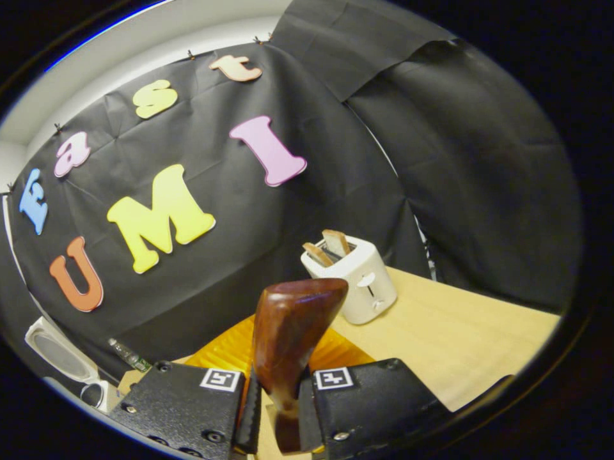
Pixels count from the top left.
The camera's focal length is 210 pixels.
Query: What's the z-distance of the surface at (336,385) from the camera? A rough figure will do.
Result: The depth is 6 centimetres.
Query: What's the z-distance of the surface at (425,193) from the camera? A rough figure will do.
Result: The depth is 76 centimetres.
Query: What's the z-distance of the wooden spoon at (291,332) from the camera? A rough figure will do.
Result: The depth is 6 centimetres.
Query: What's the z-distance of the surface at (185,141) from the camera? A rough figure will do.
Result: The depth is 61 centimetres.
Query: What's the z-distance of the surface at (153,163) from the camera? A rough figure will do.
Result: The depth is 56 centimetres.
Query: What's the z-distance of the surface at (441,259) from the camera? A rough figure will do.
Result: The depth is 86 centimetres.
